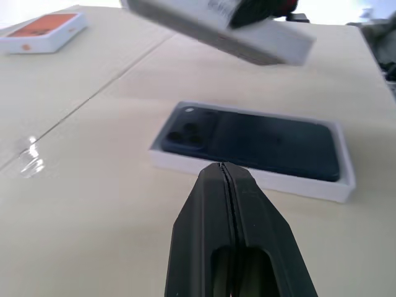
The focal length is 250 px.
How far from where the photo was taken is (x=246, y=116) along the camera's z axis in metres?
0.249

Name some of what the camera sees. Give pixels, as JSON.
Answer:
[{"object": "slim dark navy phone", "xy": [247, 140]}]

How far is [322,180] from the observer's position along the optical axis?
0.616 feet

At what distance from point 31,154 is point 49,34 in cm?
30.1

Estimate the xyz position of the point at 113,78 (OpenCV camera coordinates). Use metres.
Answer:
(-0.131, -0.110, 0.372)

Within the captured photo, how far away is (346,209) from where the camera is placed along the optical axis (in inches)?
7.34

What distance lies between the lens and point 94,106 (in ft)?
1.029

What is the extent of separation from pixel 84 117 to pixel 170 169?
0.144m

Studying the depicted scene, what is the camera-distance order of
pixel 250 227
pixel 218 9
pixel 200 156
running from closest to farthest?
pixel 250 227 → pixel 218 9 → pixel 200 156

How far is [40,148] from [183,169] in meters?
0.160

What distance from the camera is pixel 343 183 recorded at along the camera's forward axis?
0.609 feet

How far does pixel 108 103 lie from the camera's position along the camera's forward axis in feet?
1.041

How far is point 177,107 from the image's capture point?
0.895ft

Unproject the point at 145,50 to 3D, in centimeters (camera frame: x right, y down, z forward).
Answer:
(-9.9, -18.5, 45.1)

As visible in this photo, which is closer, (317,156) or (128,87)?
(317,156)

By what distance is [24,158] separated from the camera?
24.9cm

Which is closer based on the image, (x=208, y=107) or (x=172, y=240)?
(x=172, y=240)
